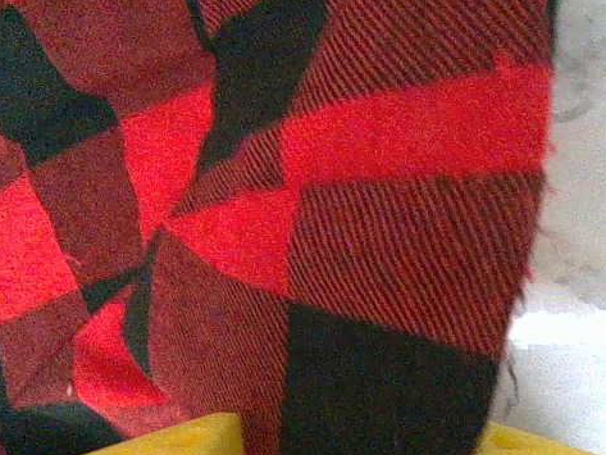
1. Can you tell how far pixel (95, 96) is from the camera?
0.139 metres.
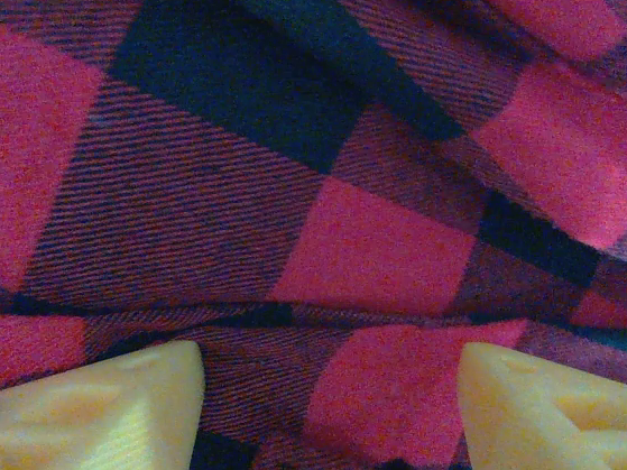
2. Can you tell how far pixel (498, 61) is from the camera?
0.077 metres.
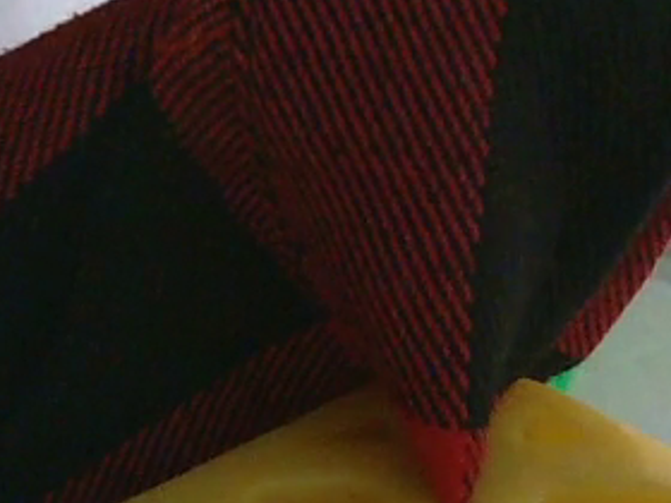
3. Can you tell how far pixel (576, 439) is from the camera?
0.078 metres.
